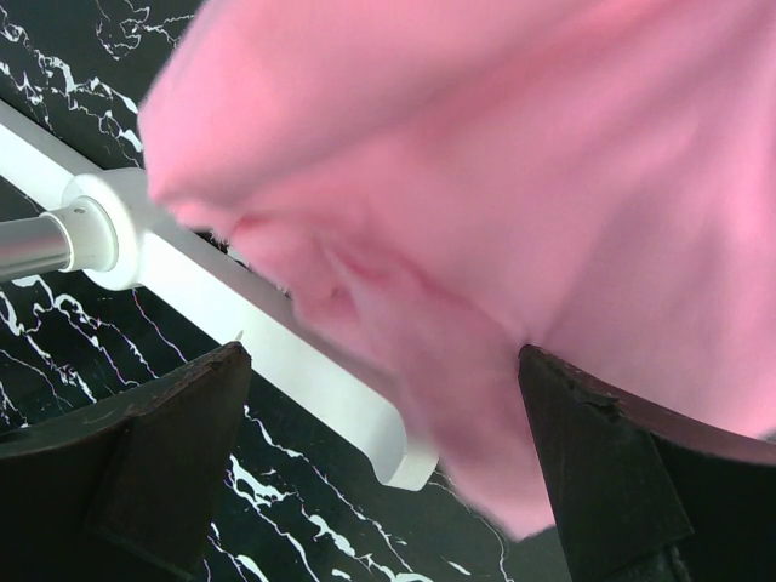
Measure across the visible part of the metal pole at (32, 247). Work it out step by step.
Actual size ~ 2.3 cm
Edge pixels: (28, 218), (36, 273)
Size in the image = sqrt((36 - 28)**2 + (273 - 218)**2) = 56 px
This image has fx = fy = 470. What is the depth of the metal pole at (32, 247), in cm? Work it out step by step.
Depth = focal length * actual size / size in the image = 470 * 2.3 / 56 = 19.3 cm
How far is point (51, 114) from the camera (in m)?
0.259
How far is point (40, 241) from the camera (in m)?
0.192
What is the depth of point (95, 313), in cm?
28.3
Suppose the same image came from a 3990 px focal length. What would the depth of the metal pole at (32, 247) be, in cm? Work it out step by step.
Depth = focal length * actual size / size in the image = 3990 * 2.3 / 56 = 163.9 cm
